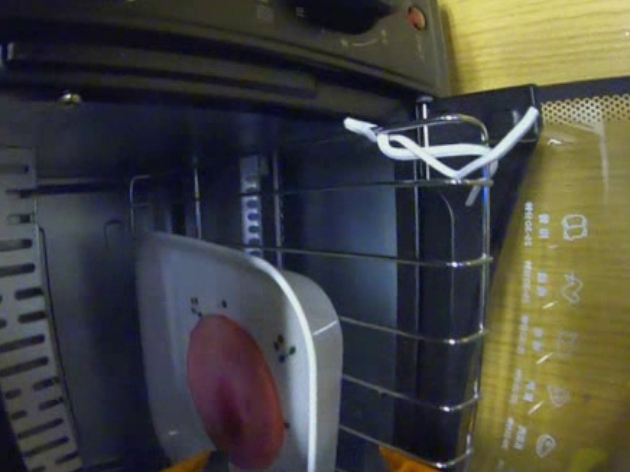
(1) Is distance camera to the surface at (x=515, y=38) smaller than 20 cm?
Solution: yes
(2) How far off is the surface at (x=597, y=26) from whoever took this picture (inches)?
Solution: 5.3
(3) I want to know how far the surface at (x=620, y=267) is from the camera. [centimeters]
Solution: 13.2
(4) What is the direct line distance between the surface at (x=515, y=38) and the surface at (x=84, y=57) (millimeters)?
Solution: 155
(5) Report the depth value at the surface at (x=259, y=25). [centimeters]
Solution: 10.3
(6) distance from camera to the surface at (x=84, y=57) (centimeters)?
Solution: 8.2
